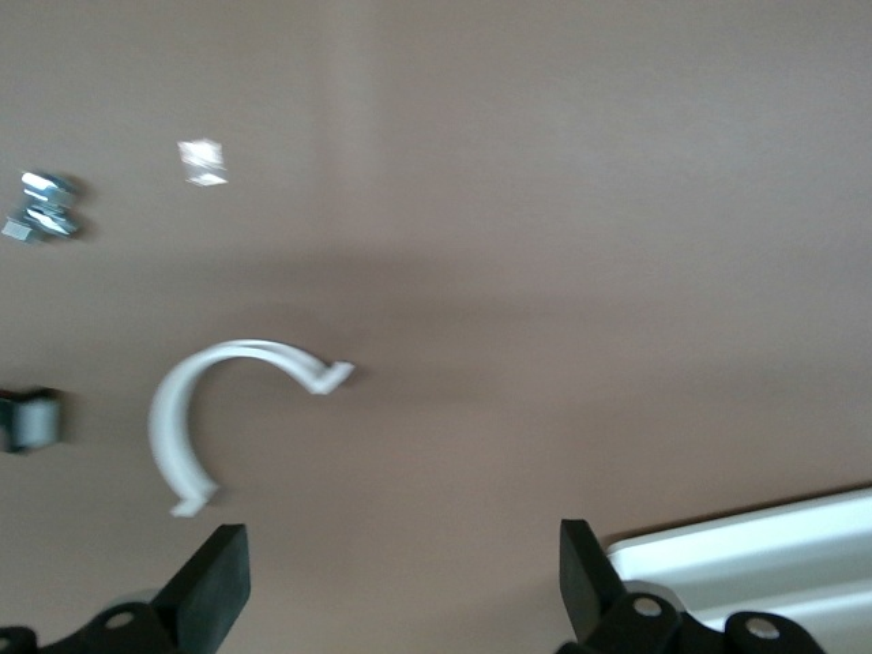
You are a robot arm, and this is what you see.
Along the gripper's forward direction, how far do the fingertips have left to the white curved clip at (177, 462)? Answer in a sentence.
The white curved clip at (177, 462) lies ahead of the gripper tips, along the gripper axis, by 0.285 metres.

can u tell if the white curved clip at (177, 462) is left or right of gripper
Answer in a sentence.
Measured against the claw, the white curved clip at (177, 462) lies left.

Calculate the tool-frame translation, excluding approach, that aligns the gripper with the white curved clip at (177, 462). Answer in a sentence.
To line the gripper up with the white curved clip at (177, 462) in its own frame, it should move 0.218 metres left and 0.076 metres down.

